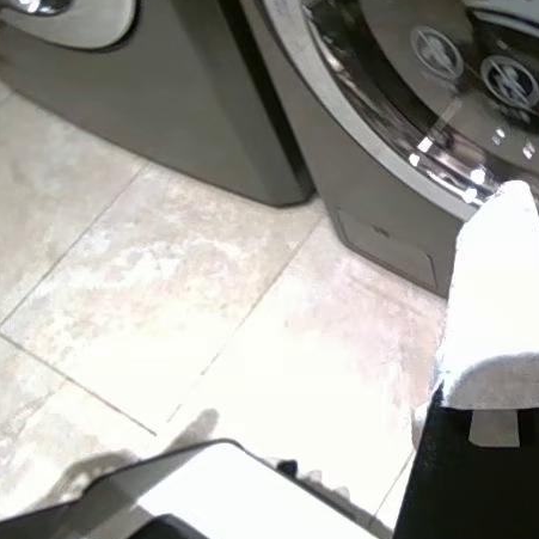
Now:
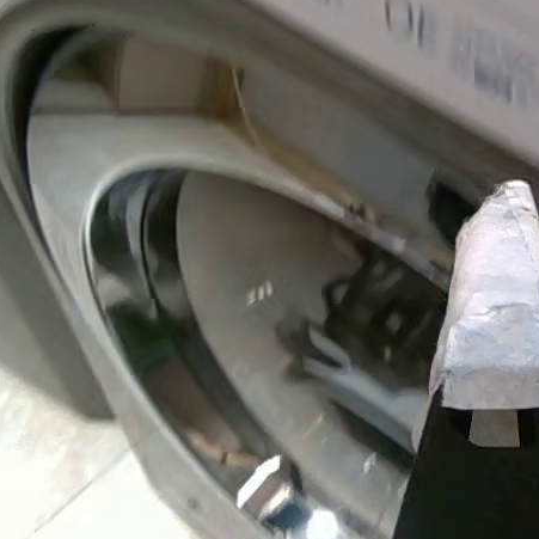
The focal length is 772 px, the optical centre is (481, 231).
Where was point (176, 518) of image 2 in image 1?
[364, 260]
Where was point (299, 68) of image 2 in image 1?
out of view
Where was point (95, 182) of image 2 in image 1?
out of view
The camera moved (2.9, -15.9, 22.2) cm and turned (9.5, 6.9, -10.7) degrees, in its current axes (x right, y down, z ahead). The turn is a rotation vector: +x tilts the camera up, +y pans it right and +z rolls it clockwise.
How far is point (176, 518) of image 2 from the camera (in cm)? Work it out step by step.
Match in image 1: (364, 260)
Lens distortion: small
Without the rotation = (364, 260) rotated by (-9.5, -6.9, 10.7) degrees = (248, 360)
Disparity in y = 360 - 518 = -158 px
Pixels from centre = 360 - 231 = 129 px
Depth = (focal length * move down - pixels from centre * move ahead) / disparity = (772 * (-15.9) - 129 * 22.2) / (-158) = (-12274.8 - 2863.8) / (-158) = -15138.6 / (-158) = 95.8 cm
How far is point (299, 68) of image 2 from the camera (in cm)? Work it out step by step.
Match in image 1: out of view, so can't triangulate
Depth by eye ≈ 22.6 cm
